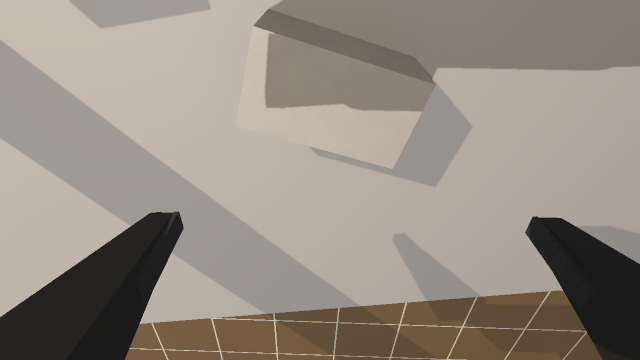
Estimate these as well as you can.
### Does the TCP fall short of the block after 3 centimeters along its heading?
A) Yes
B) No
A

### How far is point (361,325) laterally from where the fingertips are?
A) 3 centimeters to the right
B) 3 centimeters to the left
A

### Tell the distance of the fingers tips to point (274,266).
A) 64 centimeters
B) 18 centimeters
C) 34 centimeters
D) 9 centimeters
B

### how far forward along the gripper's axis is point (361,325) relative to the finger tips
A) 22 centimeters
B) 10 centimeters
B

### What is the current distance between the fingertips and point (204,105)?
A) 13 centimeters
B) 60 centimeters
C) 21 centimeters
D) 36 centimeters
A

